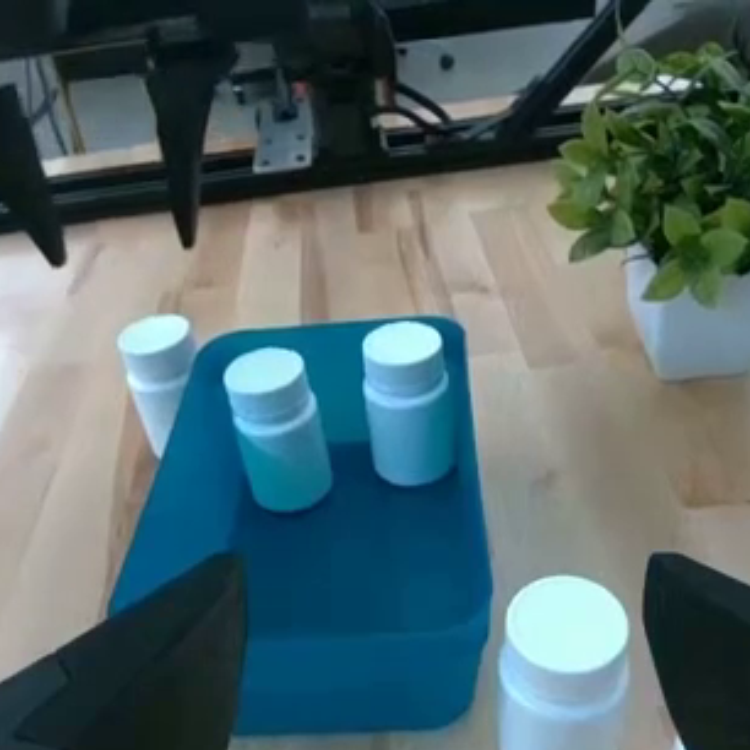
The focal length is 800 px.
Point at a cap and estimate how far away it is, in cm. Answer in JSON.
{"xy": [405, 368], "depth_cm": 34.5}
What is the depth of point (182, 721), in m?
0.08
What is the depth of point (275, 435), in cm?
34.9
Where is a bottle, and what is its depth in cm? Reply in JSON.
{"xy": [285, 457], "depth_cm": 35.9}
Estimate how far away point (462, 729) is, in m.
0.29
